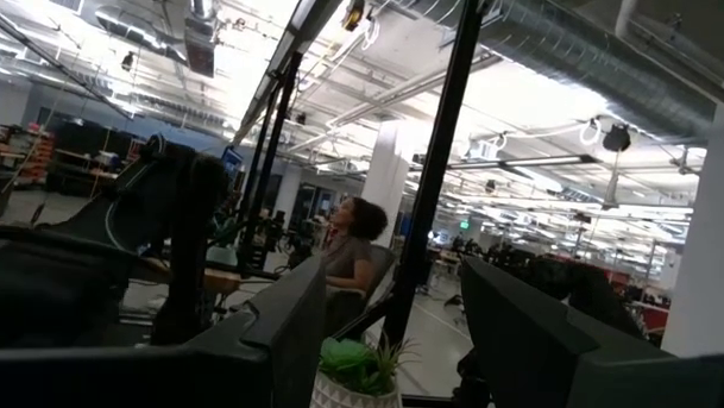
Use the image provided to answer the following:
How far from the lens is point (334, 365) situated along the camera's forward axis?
0.56 m

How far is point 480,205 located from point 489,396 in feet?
16.29

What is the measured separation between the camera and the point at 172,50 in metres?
4.73

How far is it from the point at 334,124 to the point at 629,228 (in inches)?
159.30

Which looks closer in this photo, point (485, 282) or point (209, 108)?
point (485, 282)

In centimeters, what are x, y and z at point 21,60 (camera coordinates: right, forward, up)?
(-399.4, 458.0, 168.8)

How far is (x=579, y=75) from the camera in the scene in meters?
2.64

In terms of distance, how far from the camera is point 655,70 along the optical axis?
8.435 feet

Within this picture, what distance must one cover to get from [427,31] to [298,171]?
2532 millimetres

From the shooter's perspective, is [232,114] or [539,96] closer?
[539,96]

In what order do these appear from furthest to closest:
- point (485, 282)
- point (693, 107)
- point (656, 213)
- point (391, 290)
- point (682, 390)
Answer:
point (656, 213)
point (693, 107)
point (391, 290)
point (485, 282)
point (682, 390)

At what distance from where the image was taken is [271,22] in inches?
147.62

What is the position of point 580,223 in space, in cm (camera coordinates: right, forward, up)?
(283.5, 490.8, -24.8)

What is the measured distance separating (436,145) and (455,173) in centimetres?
512.4

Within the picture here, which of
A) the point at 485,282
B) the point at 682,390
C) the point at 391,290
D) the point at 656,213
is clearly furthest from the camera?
the point at 656,213

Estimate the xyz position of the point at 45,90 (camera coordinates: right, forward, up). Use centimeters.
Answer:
(-380.4, 467.3, 135.7)

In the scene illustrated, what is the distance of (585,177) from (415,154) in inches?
89.37

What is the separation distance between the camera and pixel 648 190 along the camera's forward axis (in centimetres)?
450.4

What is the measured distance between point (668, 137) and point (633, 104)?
1.902 feet

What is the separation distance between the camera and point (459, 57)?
724mm

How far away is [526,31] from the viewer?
2388mm

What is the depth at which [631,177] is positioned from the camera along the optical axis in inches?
182.18

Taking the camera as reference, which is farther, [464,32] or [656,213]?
[656,213]
